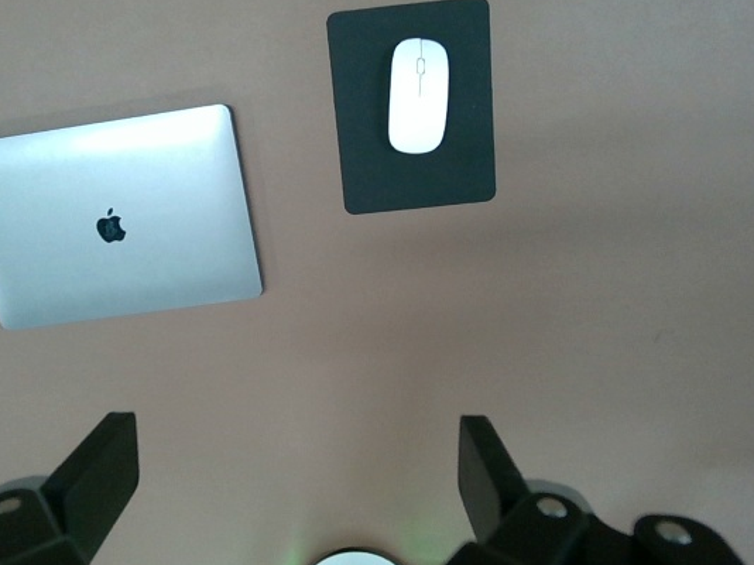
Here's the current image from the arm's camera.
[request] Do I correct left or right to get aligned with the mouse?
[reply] right
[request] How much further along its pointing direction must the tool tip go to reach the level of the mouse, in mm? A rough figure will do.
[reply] approx. 390 mm
